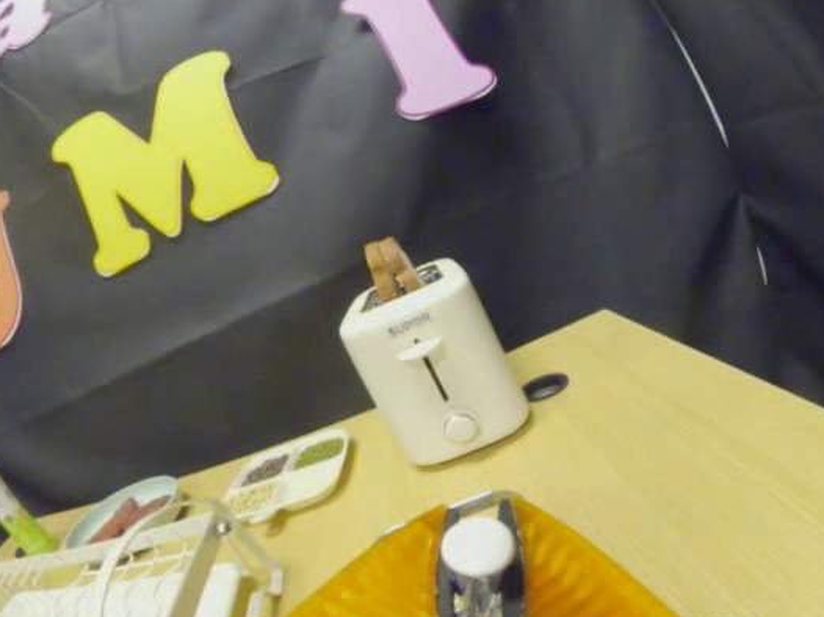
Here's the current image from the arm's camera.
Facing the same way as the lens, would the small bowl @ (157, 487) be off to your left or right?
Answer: Left
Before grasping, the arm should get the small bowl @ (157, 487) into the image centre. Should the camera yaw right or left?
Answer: Left
